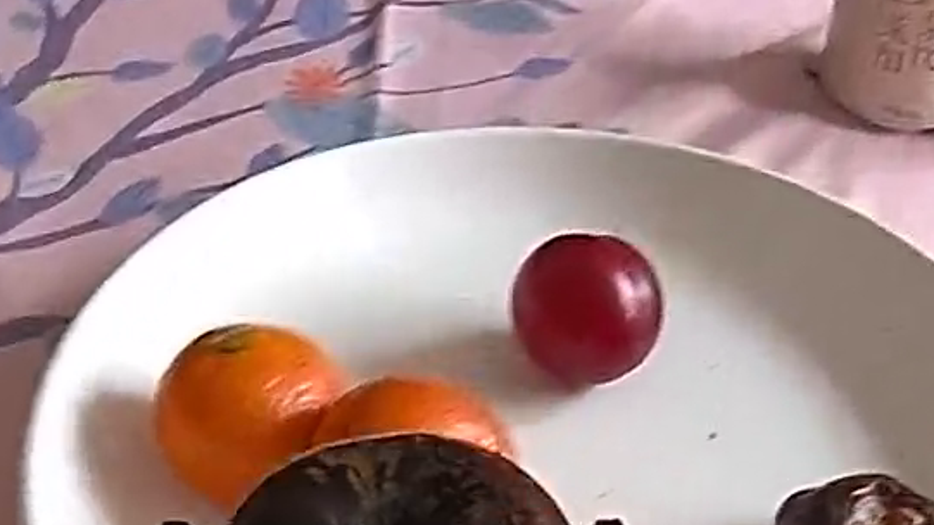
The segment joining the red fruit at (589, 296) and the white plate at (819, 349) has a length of 8.4 centimeters.
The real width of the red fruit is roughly 4.0 centimeters.
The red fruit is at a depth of 26.9 centimeters.
